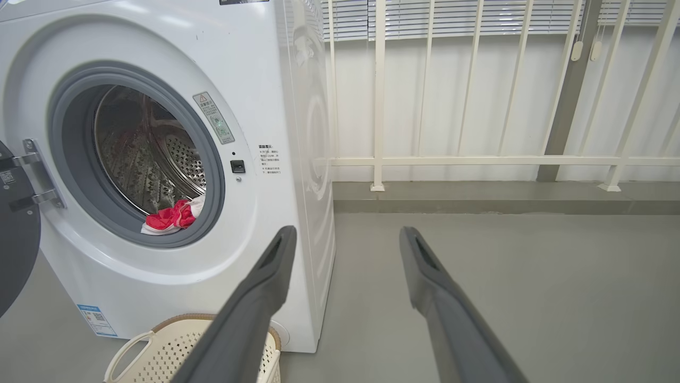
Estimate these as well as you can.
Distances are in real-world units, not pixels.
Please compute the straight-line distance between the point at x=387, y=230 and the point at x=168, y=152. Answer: roughly 809 mm
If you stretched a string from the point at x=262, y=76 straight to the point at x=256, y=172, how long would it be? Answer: roughly 143 mm
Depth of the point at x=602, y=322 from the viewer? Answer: roughly 615 mm
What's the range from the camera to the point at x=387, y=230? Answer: roughly 1068 mm
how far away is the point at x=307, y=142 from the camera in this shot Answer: roughly 505 mm
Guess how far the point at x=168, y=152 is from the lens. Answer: roughly 703 mm
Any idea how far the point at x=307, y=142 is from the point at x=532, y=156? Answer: roughly 1157 mm
